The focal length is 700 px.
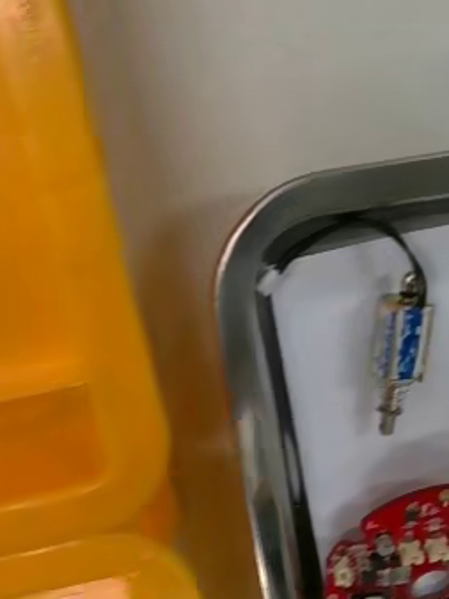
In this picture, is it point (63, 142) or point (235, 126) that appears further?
point (235, 126)

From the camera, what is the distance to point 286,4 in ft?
0.73

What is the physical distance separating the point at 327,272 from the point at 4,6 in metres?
0.13

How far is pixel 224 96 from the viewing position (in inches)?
8.98

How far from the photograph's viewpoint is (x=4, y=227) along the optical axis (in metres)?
0.23

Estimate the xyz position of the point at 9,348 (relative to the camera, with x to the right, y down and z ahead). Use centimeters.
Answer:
(-7.2, 1.7, 23.9)

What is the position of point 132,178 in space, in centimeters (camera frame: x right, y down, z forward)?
(-3.0, -3.9, 23.1)

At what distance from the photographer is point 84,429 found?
8.42 inches

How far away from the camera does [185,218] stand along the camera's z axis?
0.24 m

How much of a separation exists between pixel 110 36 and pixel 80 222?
82 mm

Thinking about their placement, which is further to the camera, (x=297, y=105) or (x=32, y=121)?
(x=297, y=105)

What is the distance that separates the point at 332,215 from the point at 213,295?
5.0 centimetres

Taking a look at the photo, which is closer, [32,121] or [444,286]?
[32,121]

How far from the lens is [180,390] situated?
0.25 m

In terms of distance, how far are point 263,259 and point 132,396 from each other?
0.06 metres

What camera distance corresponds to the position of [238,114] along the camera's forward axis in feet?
0.75

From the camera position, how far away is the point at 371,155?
23.7cm

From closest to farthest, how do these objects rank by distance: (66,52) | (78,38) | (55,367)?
(66,52) → (78,38) → (55,367)

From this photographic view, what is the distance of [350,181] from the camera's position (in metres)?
0.21

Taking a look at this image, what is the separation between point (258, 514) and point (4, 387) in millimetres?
97

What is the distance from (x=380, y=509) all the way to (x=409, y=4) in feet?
0.58

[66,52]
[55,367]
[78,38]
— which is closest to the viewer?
[66,52]

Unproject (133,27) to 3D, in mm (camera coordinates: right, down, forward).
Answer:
(-27, -83, 220)
